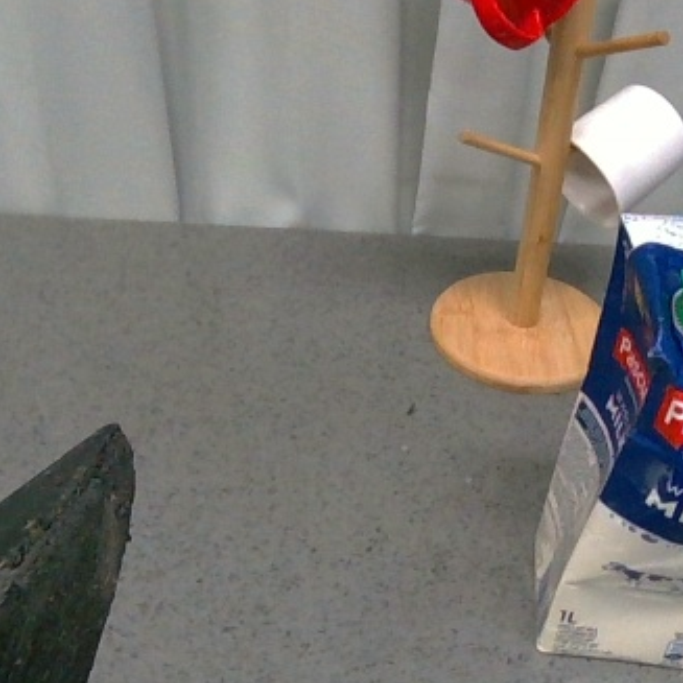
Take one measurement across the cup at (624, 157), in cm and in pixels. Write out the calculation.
Actual size ≈ 6.3 cm
Edges: (585, 115), (653, 189)
Size in the image = √((653 - 585)² + (189 - 115)²) = 100 px
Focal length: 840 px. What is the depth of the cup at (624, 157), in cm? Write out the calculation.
Depth = focal length × actual size / size in the image = 840 × 6.3 / 100 = 52.9 cm
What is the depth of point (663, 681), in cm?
37.8
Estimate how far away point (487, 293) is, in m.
0.616
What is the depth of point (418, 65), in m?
0.636
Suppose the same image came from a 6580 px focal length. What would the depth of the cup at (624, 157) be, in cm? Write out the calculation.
Depth = focal length × actual size / size in the image = 6580 × 6.3 / 100 = 414.5 cm
